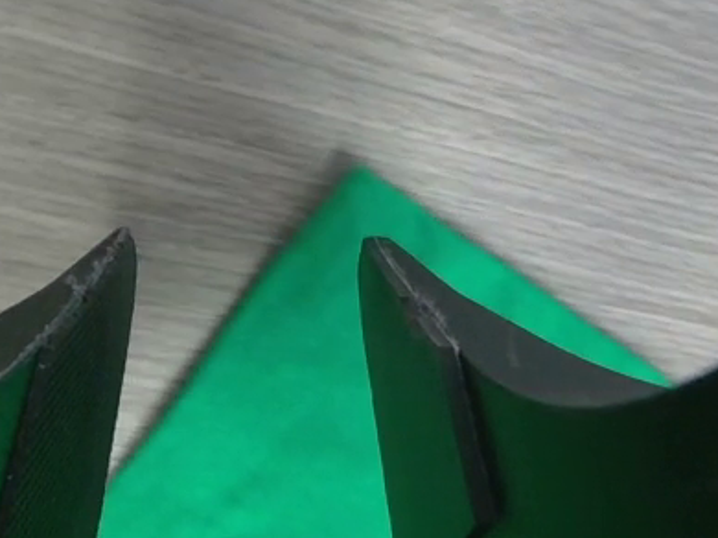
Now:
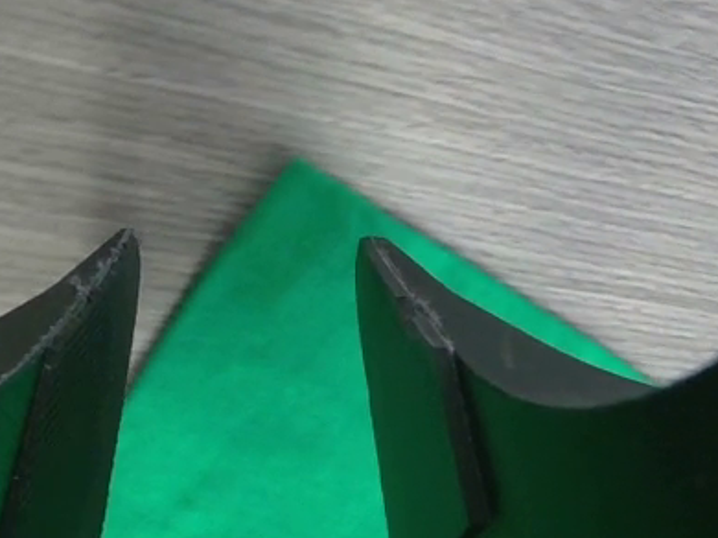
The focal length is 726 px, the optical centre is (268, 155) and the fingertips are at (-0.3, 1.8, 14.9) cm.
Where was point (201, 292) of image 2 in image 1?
[258, 293]
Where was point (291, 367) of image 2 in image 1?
[342, 371]
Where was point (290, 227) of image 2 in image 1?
[348, 233]
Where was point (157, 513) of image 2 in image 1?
[203, 509]
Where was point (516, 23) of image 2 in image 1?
[580, 39]
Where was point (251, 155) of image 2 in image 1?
[313, 161]
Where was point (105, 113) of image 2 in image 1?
[173, 113]
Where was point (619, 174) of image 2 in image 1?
[677, 195]
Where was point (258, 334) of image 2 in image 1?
[312, 336]
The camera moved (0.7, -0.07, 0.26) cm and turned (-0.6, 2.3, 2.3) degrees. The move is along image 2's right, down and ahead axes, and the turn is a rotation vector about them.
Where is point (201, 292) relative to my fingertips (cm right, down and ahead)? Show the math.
Same point in image 1: (258, 293)
Lens distortion: small
Corrected for the turn = (258, 293) rotated by (0.6, -2.3, -2.3) degrees = (234, 286)
Shift in x = 234 − 201 = 33 px
Pixels from centre = 234 − 268 = -34 px
Depth = (focal length × move right − pixels from centre × move ahead) / shift = (726 × 0.7 − (-34) × 0.26) / 33 = (508.2 − (-8.84)) / 33 = 517.04 / 33 = 15.7 cm
Right of the camera = (x − centre x) × depth / focal length = (201 − 268) × 15.7 / 726 = -1.4 cm
Down from the camera = (y − centre y) × depth / focal length = (292 − 155) × 15.7 / 726 = 3.0 cm
From the fingertips = (right, down, depth) − fingertips = (-1.4, 3.0, 15.7) − (-0.3, 1.8, 14.9) = (-1.1, 1.2, 0.8) cm
Between the fingers? maybe
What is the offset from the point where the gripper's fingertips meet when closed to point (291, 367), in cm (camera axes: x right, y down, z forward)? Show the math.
Same point in image 1: (342, 371)
Lens distortion: small
Corrected for the turn = (342, 371) rotated by (0.6, -2.3, -2.3) degrees = (321, 359)
Shift in x = 321 − 291 = 30 px
Pixels from centre = 321 − 268 = 53 px
Depth = (focal length × move right − pixels from centre × move ahead) / shift = (726 × 0.7 − 53 × 0.26) / 30 = (508.2 − 13.78) / 30 = 494.42 / 30 = 16.5 cm
Right of the camera = (x − centre x) × depth / focal length = (291 − 268) × 16.5 / 726 = 0.5 cm
Down from the camera = (y − centre y) × depth / focal length = (367 − 155) × 16.5 / 726 = 4.8 cm
From the fingertips = (right, down, depth) − fingertips = (0.5, 4.8, 16.5) − (-0.3, 1.8, 14.9) = (0.8, 3.0, 1.6) cm
Between the fingers? no
